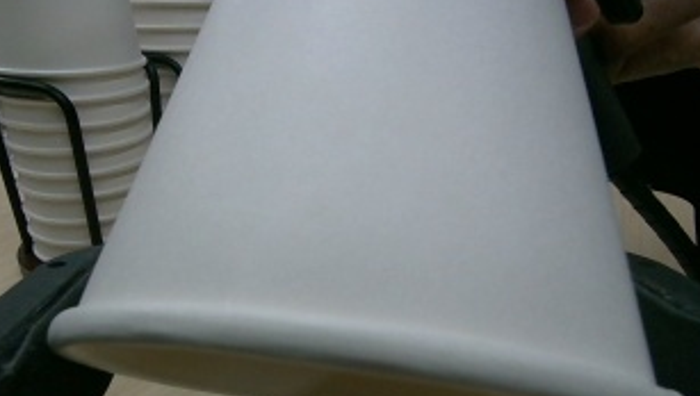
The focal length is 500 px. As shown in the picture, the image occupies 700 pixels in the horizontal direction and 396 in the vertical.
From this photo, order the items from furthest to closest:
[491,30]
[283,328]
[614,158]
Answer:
[614,158] → [491,30] → [283,328]

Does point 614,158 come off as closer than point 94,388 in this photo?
No

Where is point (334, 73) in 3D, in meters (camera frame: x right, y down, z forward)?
(-0.002, -0.016, 0.063)

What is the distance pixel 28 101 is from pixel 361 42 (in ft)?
0.85

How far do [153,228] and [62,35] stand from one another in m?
0.24

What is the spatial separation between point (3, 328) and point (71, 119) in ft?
0.72

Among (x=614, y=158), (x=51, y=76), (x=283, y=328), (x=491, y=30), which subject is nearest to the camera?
(x=283, y=328)

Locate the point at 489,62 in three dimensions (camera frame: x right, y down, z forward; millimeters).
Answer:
(18, -18, 69)

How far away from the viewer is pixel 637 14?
15.3 cm

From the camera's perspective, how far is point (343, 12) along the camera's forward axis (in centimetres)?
6.8

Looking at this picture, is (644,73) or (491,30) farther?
(644,73)

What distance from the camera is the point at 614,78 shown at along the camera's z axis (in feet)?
0.68

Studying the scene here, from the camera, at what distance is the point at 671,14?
0.607 feet

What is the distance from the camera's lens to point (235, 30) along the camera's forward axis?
0.07 m

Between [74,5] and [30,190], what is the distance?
0.357 ft

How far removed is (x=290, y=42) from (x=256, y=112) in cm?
1.2

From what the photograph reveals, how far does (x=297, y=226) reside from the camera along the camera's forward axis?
0.05m

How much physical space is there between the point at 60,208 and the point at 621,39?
28.7cm

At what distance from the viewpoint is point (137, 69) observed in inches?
11.13

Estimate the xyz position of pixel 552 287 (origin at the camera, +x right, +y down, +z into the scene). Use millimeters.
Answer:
(22, 10, 56)

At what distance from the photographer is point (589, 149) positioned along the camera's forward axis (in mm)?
75

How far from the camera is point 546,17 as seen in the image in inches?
3.27
